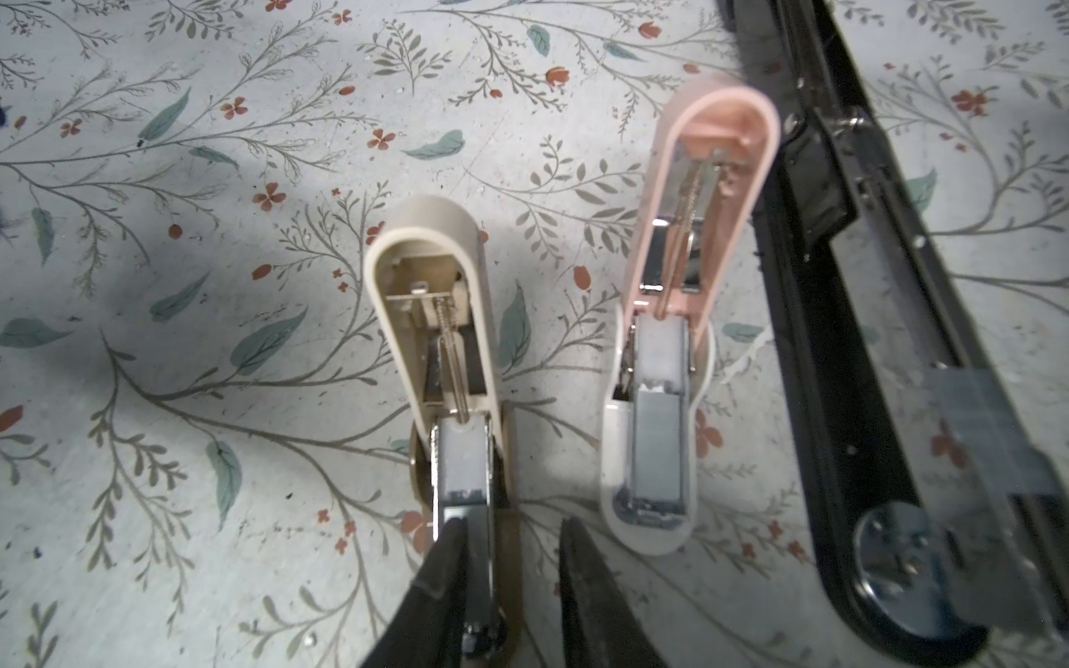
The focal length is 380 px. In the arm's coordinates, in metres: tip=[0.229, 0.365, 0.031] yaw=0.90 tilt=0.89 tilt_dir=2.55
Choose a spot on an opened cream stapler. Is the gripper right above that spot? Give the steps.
Opened cream stapler: pixel (431, 277)
Spot straight below the gripper: (512, 537)
Error right in the picture ≈ -0.012 m
Error up in the picture ≈ 0.047 m
Picture right, in the arm's axes = (cos(yaw), sin(yaw)) = (cos(0.90), sin(0.90)) = (0.622, 0.783)
Picture up, in the arm's axes = (-sin(yaw), cos(yaw)) = (-0.783, 0.622)
Move = error right × picture right + error up × picture up = -0.012 × (0.622, 0.783) + 0.047 × (-0.783, 0.622) = (-0.044, 0.020) m
New position = tip + move = (0.229, 0.365) + (-0.044, 0.020) = (0.185, 0.385) m
Length of the move = √((-0.044)² + 0.020²) = 0.048 m
Lined up (within 0.02 m)? 0.048 ≥ 0.02, so no
